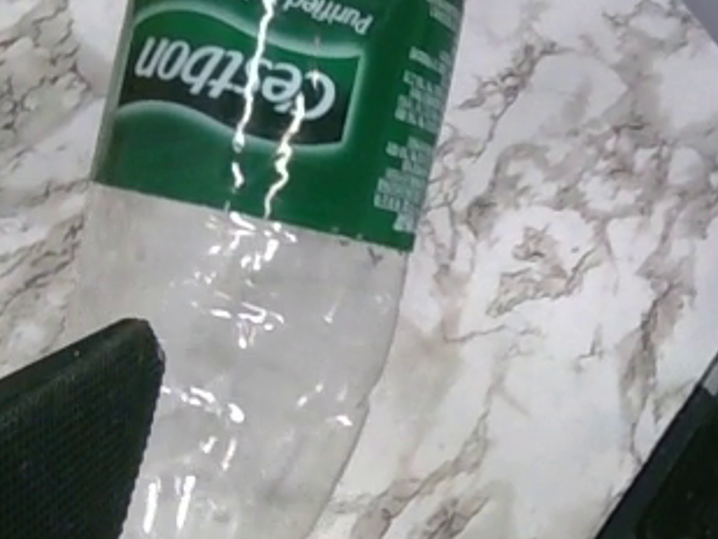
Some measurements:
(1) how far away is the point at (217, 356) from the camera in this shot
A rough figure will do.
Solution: 19 centimeters.
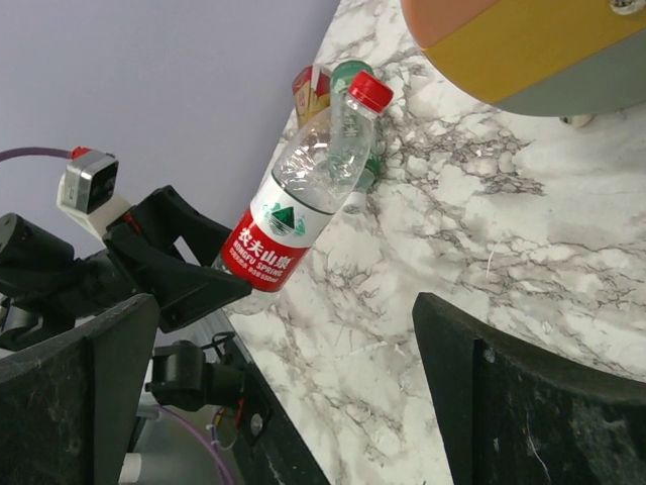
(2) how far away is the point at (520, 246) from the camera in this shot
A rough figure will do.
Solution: 40 centimeters.
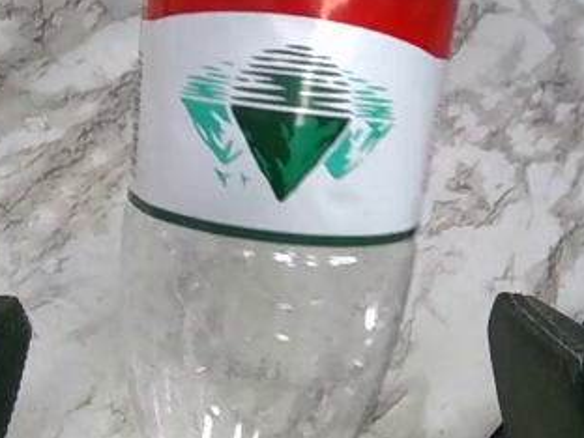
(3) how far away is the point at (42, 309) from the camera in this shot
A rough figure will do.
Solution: 36 centimeters.
